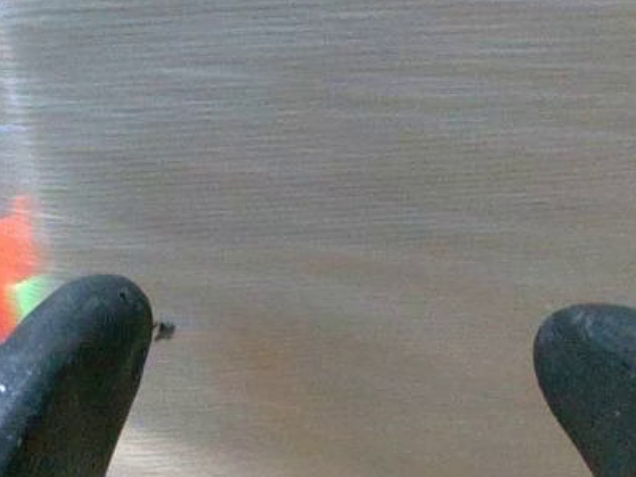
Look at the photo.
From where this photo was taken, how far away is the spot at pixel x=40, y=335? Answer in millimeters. ~74 mm
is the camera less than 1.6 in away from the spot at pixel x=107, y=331 no
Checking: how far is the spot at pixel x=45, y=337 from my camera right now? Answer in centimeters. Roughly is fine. ~7 cm
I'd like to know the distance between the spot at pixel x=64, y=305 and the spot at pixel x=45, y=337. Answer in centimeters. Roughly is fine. ~1 cm
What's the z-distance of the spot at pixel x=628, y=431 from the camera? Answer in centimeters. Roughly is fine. ~8 cm
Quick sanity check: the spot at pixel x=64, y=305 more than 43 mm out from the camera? yes
